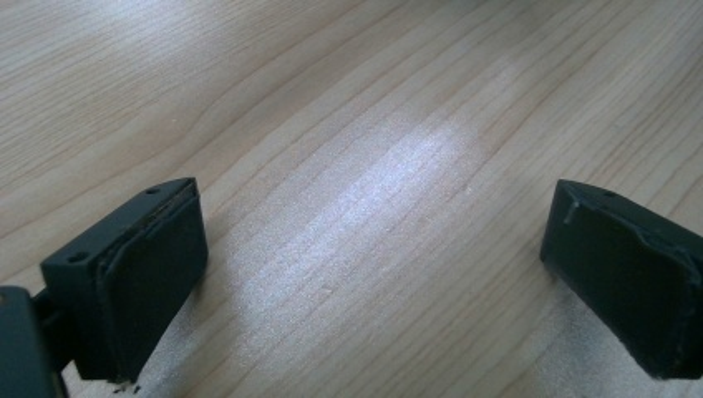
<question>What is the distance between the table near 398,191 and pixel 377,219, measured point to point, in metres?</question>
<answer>It's about 0.011 metres.</answer>
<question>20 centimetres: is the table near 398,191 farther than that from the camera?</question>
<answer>No</answer>
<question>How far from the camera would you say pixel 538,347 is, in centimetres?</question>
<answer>Somewhere near 9.0 centimetres.</answer>
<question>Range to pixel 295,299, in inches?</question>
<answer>3.7 inches from the camera.</answer>
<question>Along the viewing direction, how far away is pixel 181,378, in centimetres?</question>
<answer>It's about 8.6 centimetres away.</answer>
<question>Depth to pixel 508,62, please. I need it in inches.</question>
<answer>Somewhere near 5.0 inches.</answer>
